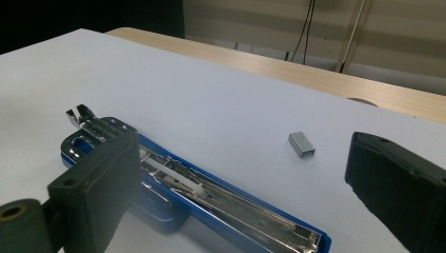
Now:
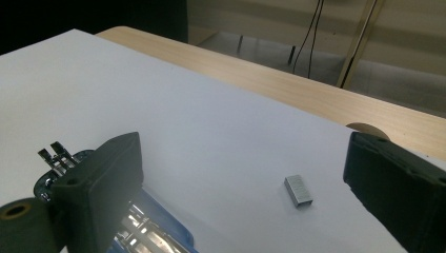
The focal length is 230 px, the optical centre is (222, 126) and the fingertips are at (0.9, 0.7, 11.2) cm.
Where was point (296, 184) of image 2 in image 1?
[299, 138]
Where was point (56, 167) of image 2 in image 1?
[82, 126]
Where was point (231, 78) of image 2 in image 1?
[233, 66]
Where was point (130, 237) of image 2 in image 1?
[157, 172]
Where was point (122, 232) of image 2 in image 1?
[150, 169]
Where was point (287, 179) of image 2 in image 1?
[291, 135]
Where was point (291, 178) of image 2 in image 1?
[295, 134]
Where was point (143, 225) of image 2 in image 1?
[168, 163]
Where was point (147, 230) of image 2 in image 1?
[173, 166]
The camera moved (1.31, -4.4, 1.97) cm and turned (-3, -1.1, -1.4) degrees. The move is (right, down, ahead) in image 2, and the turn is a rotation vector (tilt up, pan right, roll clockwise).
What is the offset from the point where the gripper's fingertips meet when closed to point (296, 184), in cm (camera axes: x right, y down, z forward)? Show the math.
Match in image 1: (299, 138)
Lens distortion: small
Without the rotation = (299, 138) rotated by (3, 1.1, 1.4) degrees = (304, 128)
Parallax in y = 128 - 184 = -56 px
Pixels from centre = 128 - 126 = 2 px
Depth = (focal length * move down - pixels from centre * move ahead) / parallax = (230 * (-4.4) - 2 * 1.97) / (-56) = (-1012 - 3.94) / (-56) = -1015.94 / (-56) = 18.1 cm
Right of the camera = (x - centre x) * depth / focal length = (296 - 222) * 18.1 / 230 = 5.8 cm
Down from the camera = (y - centre y) * depth / focal length = (184 - 126) * 18.1 / 230 = 4.6 cm
From the fingertips = (right, down, depth) - fingertips = (5.8, 4.6, 18.1) - (0.9, 0.7, 11.2) = (4.9, 3.9, 6.9) cm
Between the fingers? no
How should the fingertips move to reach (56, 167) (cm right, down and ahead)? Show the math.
Match in image 1: (82, 126)
Lens distortion: small
Without the rotation = (82, 126) rotated by (3, 1.1, 1.4) degrees = (88, 111)
Parallax in y = 111 - 167 = -56 px
Pixels from centre = 111 - 126 = -15 px
Depth = (focal length * move down - pixels from centre * move ahead) / parallax = (230 * (-4.4) - (-15) * 1.97) / (-56) = (-1012 - (-29.55)) / (-56) = -982.45 / (-56) = 17.5 cm
Right of the camera ≈ -12.8 cm
Down from the camera ≈ 3.2 cm
From the fingertips = (right, down, depth) - fingertips = (-12.8, 3.2, 17.5) - (0.9, 0.7, 11.2) = (-13.7, 2.5, 6.3) cm
Between the fingers? no
